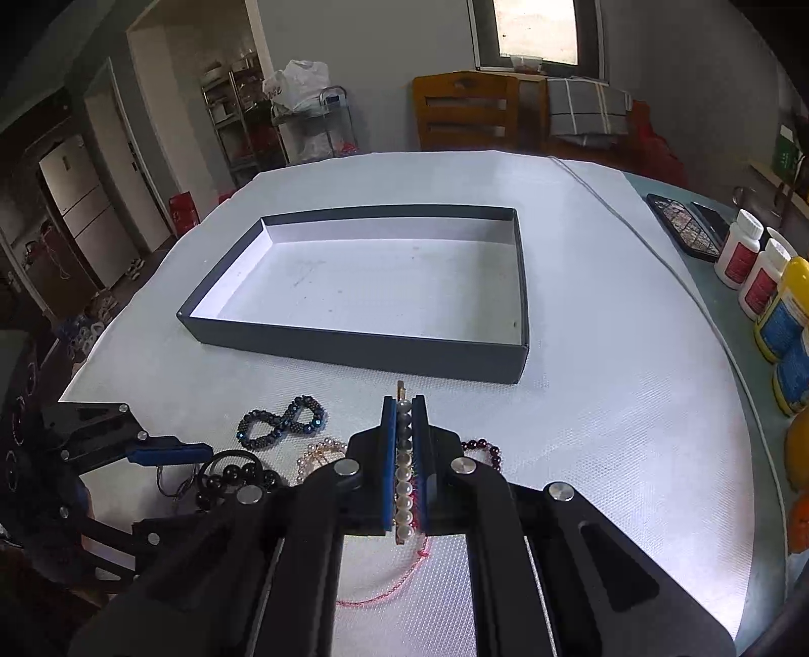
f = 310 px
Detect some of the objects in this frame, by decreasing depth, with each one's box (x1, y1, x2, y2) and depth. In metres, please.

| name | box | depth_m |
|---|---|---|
| white plastic bag | [300, 132, 333, 162] | 1.047 |
| wooden chair | [412, 72, 519, 151] | 0.945 |
| white plastic bag | [265, 60, 330, 112] | 0.842 |
| gray open box | [177, 205, 529, 383] | 0.261 |
| black bead hair tie | [236, 395, 325, 450] | 0.189 |
| black bead hair tie | [461, 439, 502, 473] | 0.163 |
| black bead hair tie | [194, 450, 286, 511] | 0.156 |

